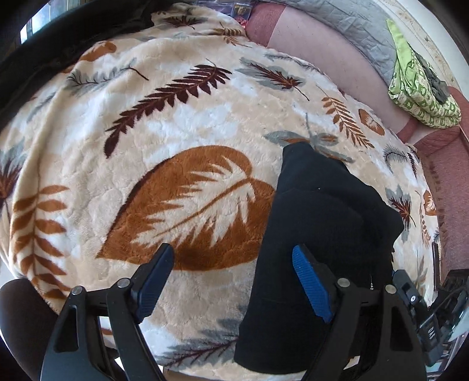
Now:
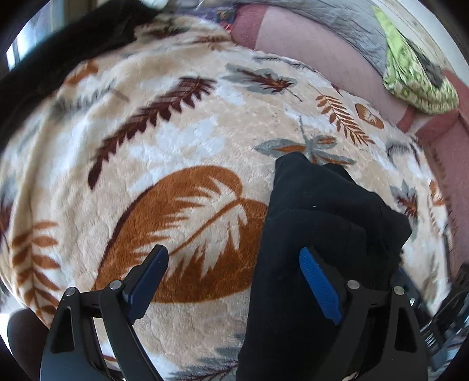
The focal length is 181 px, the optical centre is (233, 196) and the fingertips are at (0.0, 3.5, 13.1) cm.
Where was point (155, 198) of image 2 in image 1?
[171, 170]
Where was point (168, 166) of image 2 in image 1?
[185, 142]
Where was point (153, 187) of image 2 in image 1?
[170, 160]
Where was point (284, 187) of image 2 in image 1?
[291, 170]
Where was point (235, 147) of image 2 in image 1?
[246, 133]
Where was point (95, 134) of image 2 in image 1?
[114, 106]
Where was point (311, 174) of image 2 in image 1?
[316, 161]
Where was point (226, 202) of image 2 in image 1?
[237, 180]
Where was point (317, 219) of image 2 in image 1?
[320, 199]
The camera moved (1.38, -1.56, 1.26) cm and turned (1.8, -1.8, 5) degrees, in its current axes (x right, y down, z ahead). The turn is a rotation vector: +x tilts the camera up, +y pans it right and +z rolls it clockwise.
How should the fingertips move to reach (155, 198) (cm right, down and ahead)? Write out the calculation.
Match in image 1: (171, 170)
Lens distortion: too large to triangulate
Depth ≈ 14.0 cm
Right of the camera ≈ -6.4 cm
Down from the camera ≈ 0.1 cm
From the fingertips = (right, down, depth) − fingertips = (-6.4, 0.1, 14.0) − (0.0, 3.5, 13.1) = (-6.4, -3.4, 0.9) cm
Would closing now pinch that exact spot? no
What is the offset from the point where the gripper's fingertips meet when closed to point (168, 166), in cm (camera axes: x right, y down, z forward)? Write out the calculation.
Match in image 1: (185, 142)
Lens distortion: small
Without the rotation = (185, 142) rotated by (-1.8, 1.8, -5) degrees = (187, 153)
Disparity in x = 187 − 168 = 19 px
Pixels from centre = 187 − 233 = -46 px
Depth = (focal length × move right − pixels from centre × move ahead) ÷ disparity = (181 × 1.38 − (-46) × 1.26) ÷ 19 = (249.78 − (-57.96)) ÷ 19 = 307.74 ÷ 19 = 16.2 cm
Right of the camera ≈ -6.1 cm
Down from the camera ≈ -2.9 cm
From the fingertips = (right, down, depth) − fingertips = (-6.1, -2.9, 16.2) − (0.0, 3.5, 13.1) = (-6.1, -6.4, 3.1) cm
Would closing now pinch that exact spot? no
